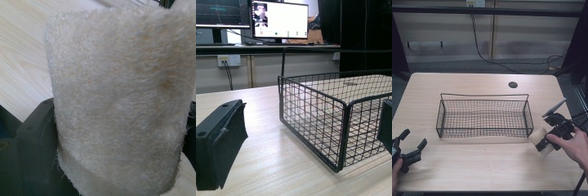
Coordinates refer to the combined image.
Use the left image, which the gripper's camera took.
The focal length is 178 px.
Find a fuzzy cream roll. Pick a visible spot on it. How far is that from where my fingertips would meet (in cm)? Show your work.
Where the fingertips would meet: at (114, 111), depth ≈ 11.2 cm
Fuzzy cream roll: at (124, 98), depth ≈ 5.8 cm
Ahead = object depth - fingertip depth = 5.8 - 11.2 = -5.4 cm
Right of the fingertips ≈ -0.1 cm
Down from the fingertips ≈ -0.8 cm
Distance = sqrt(ahead^2 + right^2 + down^2) = sqrt((-5.4)^2 + (-0.1)^2 + (-0.8)^2) = 5.5 cm
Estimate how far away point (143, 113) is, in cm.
6.0
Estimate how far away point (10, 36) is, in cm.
22.6
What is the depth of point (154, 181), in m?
0.073
